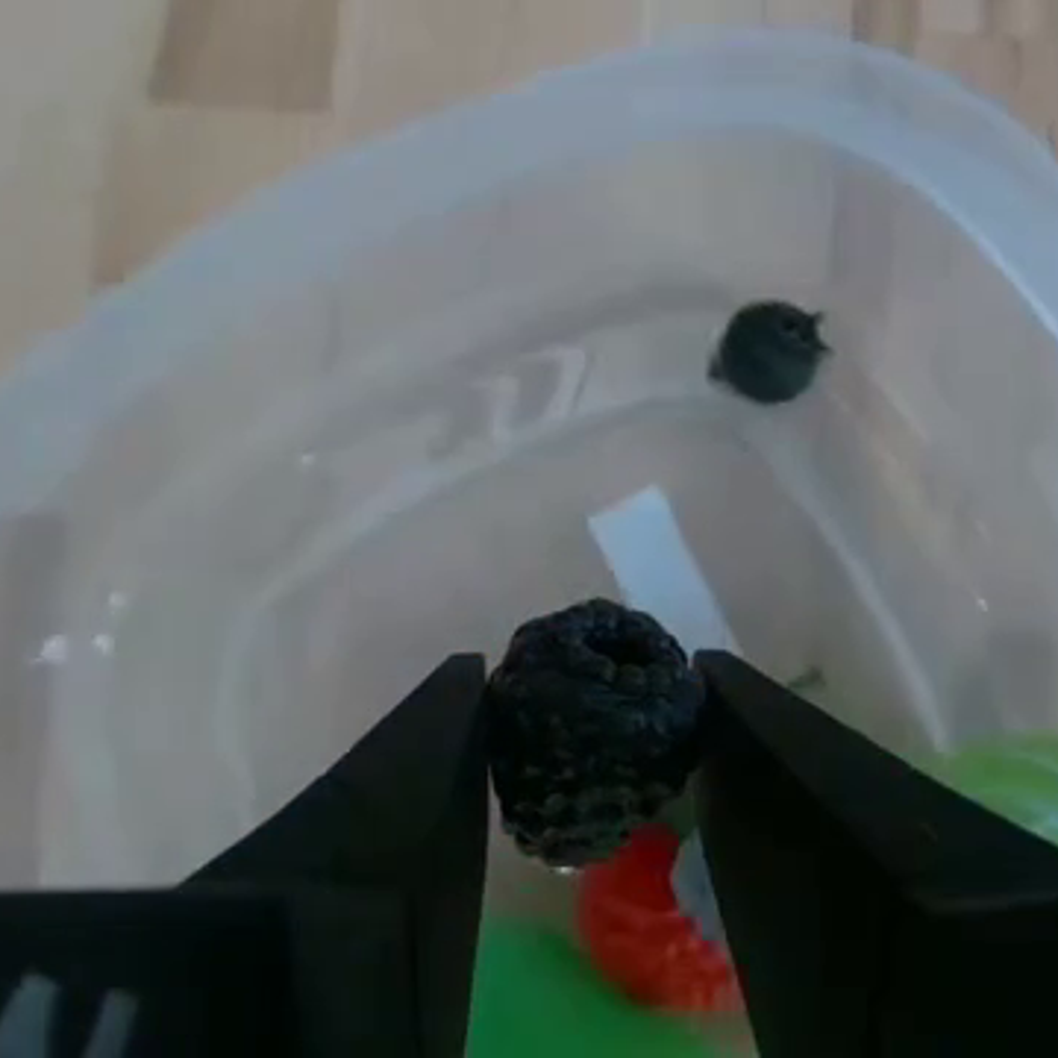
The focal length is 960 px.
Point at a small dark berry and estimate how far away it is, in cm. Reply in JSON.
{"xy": [768, 351], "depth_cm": 14.1}
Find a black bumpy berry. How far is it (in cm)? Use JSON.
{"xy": [586, 730], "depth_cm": 8.9}
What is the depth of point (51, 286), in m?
0.16
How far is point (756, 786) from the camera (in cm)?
8.1
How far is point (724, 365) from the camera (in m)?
0.15
